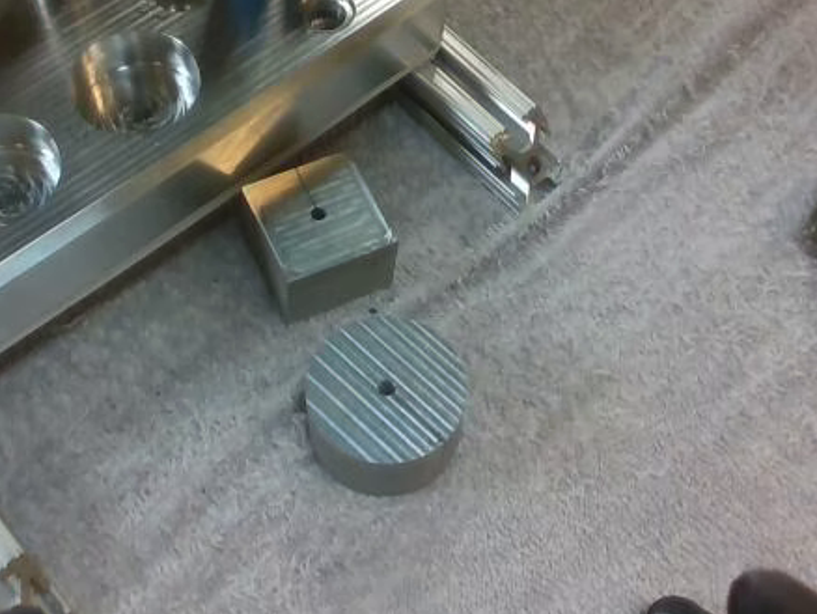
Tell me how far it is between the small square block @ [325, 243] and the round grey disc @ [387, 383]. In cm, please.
5.2 centimeters
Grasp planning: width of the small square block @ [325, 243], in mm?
42 millimeters
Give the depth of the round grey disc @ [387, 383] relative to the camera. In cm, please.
34.2 centimeters
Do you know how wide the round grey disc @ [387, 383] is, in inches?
1.9 inches
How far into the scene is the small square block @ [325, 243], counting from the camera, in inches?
14.3 inches
